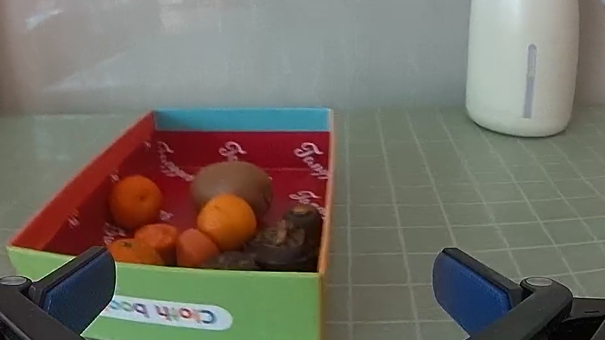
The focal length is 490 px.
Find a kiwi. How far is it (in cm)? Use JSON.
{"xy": [242, 179], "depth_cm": 33.3}
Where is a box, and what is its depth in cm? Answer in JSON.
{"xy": [202, 311], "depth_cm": 21.2}
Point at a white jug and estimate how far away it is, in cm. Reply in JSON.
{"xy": [523, 36], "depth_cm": 43.5}
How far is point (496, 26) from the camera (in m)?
0.452
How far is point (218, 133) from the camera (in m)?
0.433
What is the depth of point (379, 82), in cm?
60.5
